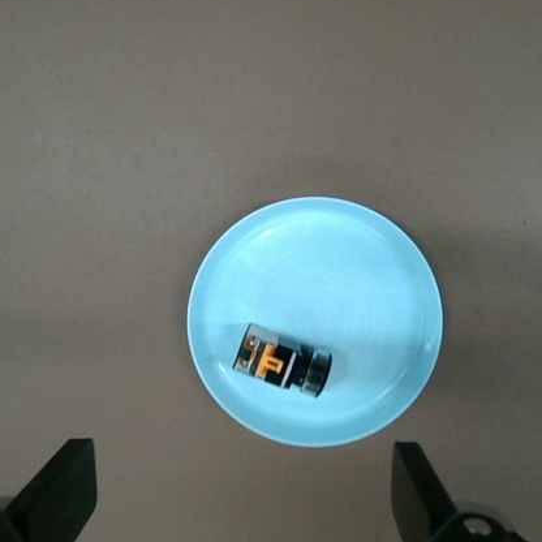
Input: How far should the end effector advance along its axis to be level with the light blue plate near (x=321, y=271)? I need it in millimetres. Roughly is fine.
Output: ~219 mm.
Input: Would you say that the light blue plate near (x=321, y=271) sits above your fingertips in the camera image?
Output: Yes.
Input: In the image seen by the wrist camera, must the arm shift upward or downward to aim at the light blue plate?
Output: Up.
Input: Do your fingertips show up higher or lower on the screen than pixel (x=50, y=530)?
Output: Higher.
